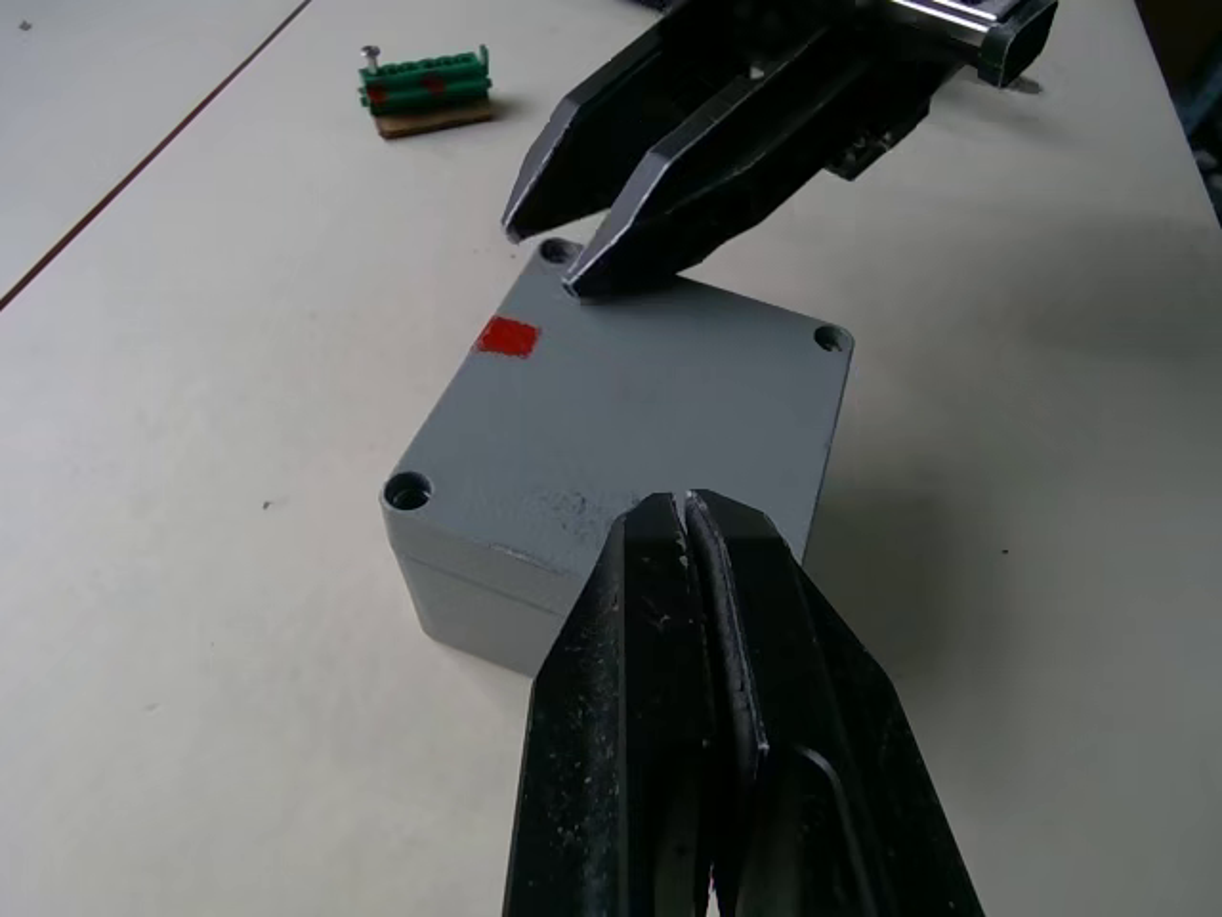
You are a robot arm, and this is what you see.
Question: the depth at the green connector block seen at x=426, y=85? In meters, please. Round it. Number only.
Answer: 0.27

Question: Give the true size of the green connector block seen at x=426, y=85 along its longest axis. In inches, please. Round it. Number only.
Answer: 2

